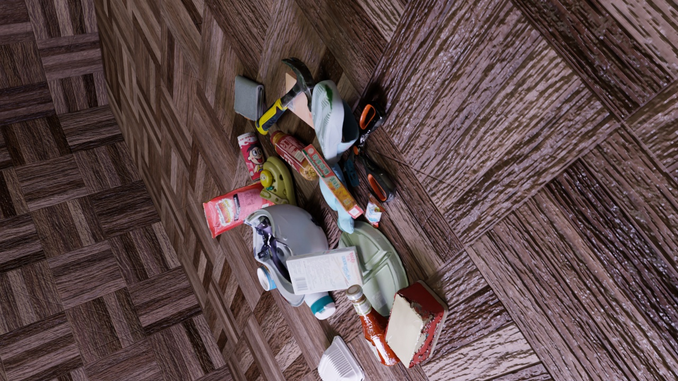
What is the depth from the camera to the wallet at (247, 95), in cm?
129.2
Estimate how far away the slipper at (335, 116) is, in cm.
89.1
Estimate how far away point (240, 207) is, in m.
1.323
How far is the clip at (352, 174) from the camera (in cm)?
97.0
